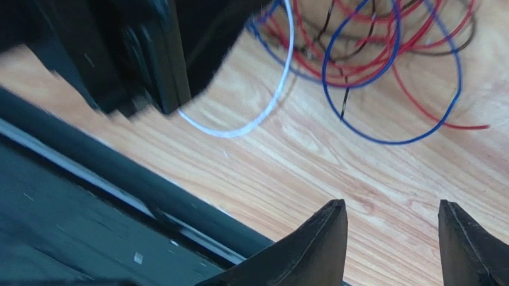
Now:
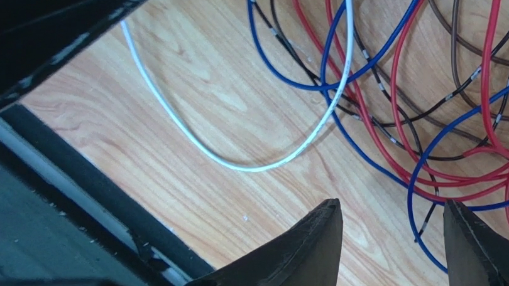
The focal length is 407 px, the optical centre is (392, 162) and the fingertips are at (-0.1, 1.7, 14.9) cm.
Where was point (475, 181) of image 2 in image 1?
[368, 66]
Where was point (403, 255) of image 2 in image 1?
[345, 149]
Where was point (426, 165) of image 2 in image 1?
[333, 64]
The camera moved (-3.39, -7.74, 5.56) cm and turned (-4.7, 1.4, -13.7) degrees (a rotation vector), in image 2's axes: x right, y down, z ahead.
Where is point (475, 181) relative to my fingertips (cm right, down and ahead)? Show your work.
Same point in image 1: (368, 66)
Lens distortion: small
Without the rotation = (368, 66) rotated by (4.7, -1.4, 13.7) degrees = (385, 26)
Parallax in y = 26 - 181 = -155 px
Pixels from centre = 26 - 162 = -136 px
Depth = (focal length * move down - pixels from centre * move ahead) / parallax = (407 * (-7.74) - (-136) * 5.56) / (-155) = (-3150.18 - (-756.16)) / (-155) = -2394.02 / (-155) = 15.4 cm
Right of the camera = (x - centre x) * depth / focal length = (475 - 392) * 15.4 / 407 = 3.1 cm
Down from the camera = (y - centre y) * depth / focal length = (181 - 162) * 15.4 / 407 = 0.7 cm
From the fingertips = (right, down, depth) - fingertips = (3.1, 0.7, 15.4) - (-0.1, 1.7, 14.9) = (3.2, -1.0, 0.5) cm
Between the fingers? maybe
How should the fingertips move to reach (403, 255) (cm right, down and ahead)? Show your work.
Same point in image 1: (345, 149)
Lens distortion: small
Without the rotation = (345, 149) rotated by (4.7, -1.4, 13.7) degrees = (343, 104)
Parallax in y = 104 - 255 = -151 px
Pixels from centre = 104 - 162 = -58 px
Depth = (focal length * move down - pixels from centre * move ahead) / parallax = (407 * (-7.74) - (-58) * 5.56) / (-151) = (-3150.18 - (-322.48)) / (-151) = -2827.7 / (-151) = 18.7 cm
Right of the camera = (x - centre x) * depth / focal length = (403 - 392) * 18.7 / 407 = 0.5 cm
Down from the camera = (y - centre y) * depth / focal length = (255 - 162) * 18.7 / 407 = 4.3 cm
From the fingertips = (right, down, depth) - fingertips = (0.5, 4.3, 18.7) - (-0.1, 1.7, 14.9) = (0.6, 2.6, 3.8) cm
Between the fingers? no
